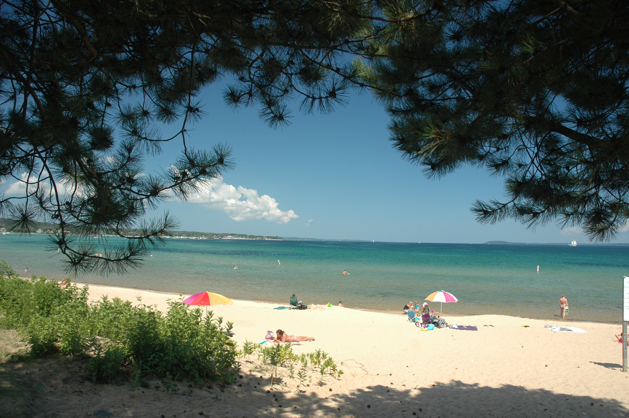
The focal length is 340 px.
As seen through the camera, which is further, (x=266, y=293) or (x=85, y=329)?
(x=266, y=293)

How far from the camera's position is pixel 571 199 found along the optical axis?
330cm

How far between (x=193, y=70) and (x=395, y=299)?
59.7 feet

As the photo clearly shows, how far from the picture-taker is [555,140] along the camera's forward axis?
135 inches

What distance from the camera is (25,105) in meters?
2.68

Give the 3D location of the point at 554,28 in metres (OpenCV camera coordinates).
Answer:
(1.96, -1.47, 2.73)

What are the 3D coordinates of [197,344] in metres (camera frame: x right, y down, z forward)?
(-1.53, 1.76, 4.37)

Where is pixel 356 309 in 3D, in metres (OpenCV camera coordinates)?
(2.06, 4.97, 16.55)

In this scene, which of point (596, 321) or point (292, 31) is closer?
point (292, 31)

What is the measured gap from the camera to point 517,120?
9.61ft

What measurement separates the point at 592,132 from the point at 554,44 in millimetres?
932

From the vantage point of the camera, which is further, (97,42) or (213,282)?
(213,282)

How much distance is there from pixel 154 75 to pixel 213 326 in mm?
3343

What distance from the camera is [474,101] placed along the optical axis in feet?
9.69

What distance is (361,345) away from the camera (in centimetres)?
939

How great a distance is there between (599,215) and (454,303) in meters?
17.0

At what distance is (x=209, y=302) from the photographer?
9.98 m

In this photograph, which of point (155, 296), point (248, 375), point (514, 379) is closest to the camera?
point (248, 375)

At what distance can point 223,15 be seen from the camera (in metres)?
3.05

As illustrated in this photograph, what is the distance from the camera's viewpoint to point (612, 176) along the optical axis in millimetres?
2793

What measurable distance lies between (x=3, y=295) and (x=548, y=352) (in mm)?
13162

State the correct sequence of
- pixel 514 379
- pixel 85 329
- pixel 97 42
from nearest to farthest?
pixel 97 42
pixel 85 329
pixel 514 379

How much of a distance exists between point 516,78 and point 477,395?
18.4 ft
